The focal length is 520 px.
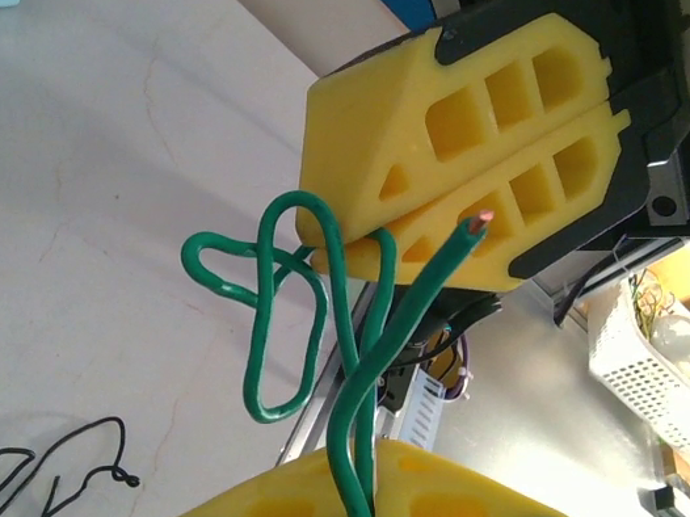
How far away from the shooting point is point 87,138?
1.414ft

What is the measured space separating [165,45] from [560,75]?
548 millimetres

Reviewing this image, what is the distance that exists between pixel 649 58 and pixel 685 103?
14 mm

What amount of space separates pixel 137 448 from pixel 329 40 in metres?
0.584

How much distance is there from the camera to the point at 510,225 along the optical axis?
98mm

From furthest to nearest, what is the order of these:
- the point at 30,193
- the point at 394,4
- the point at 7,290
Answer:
1. the point at 394,4
2. the point at 30,193
3. the point at 7,290

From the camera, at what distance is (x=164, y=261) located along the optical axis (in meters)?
0.412

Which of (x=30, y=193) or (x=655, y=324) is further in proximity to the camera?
(x=655, y=324)

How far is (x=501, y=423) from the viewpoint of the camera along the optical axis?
0.563 metres

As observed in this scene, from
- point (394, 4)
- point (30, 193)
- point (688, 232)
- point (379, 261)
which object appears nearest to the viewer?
point (379, 261)

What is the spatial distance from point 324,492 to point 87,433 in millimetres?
295

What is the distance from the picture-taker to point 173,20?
589mm

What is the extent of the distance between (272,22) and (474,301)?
512 millimetres

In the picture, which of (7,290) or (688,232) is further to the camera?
(7,290)

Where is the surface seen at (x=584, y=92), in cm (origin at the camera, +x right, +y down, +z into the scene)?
(4.6, -3.2, 9.8)

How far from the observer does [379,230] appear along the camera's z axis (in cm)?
9.0

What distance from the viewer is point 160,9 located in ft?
1.923

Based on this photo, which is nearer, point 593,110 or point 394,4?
point 593,110

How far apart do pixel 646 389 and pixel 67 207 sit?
2.373ft

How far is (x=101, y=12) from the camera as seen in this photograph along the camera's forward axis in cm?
52.3

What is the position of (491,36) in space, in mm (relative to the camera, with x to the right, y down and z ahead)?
(25, -38, 88)

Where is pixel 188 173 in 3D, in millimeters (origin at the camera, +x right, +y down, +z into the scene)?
(-143, -77, 478)

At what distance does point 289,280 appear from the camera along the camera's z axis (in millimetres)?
483
